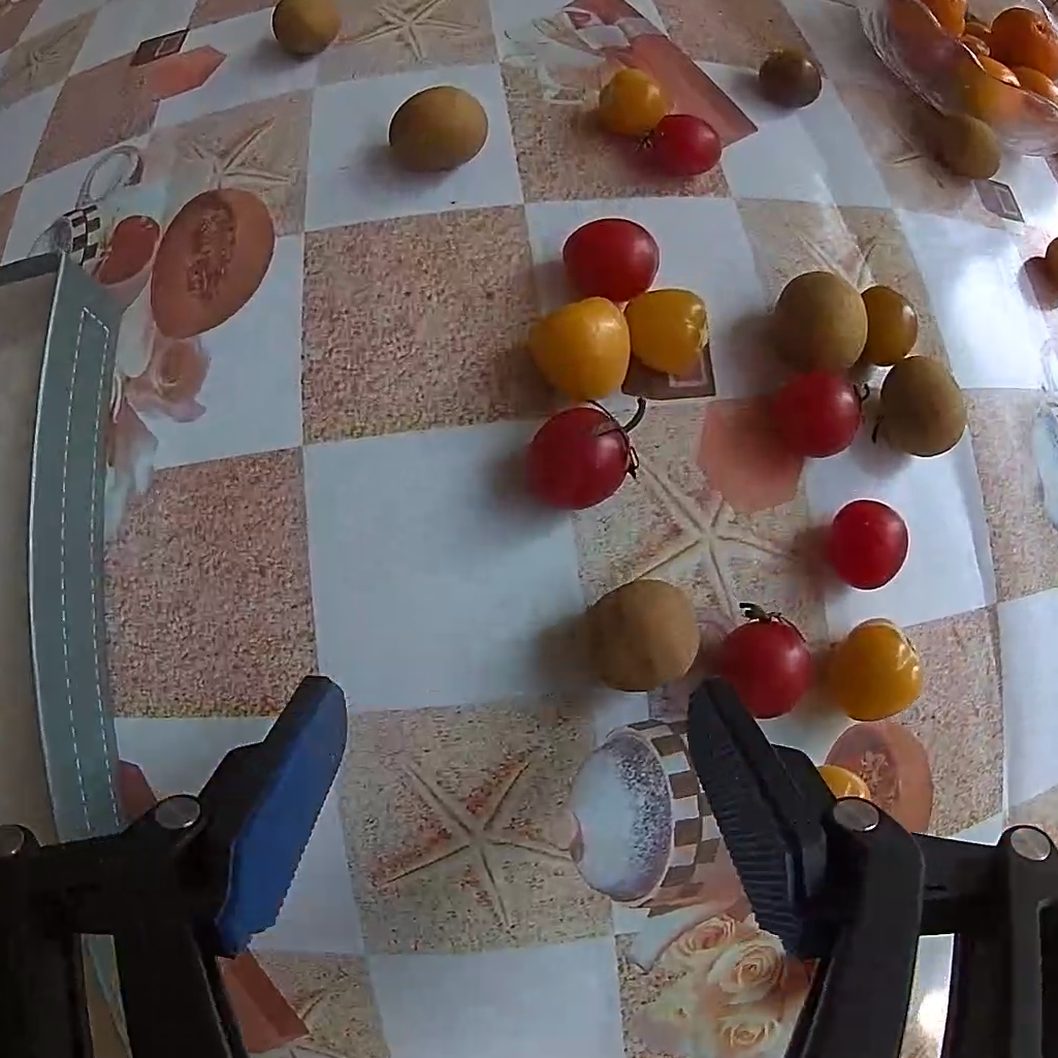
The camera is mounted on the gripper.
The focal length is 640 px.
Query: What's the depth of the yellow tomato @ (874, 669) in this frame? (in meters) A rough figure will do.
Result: 0.13 meters.
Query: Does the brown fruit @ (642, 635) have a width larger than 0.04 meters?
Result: No.
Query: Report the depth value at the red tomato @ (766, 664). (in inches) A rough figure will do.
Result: 5 inches.
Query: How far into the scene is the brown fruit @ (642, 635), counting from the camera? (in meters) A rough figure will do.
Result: 0.13 meters.
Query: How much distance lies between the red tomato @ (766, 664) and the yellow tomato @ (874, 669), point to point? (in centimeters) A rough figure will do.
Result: 3 centimeters.
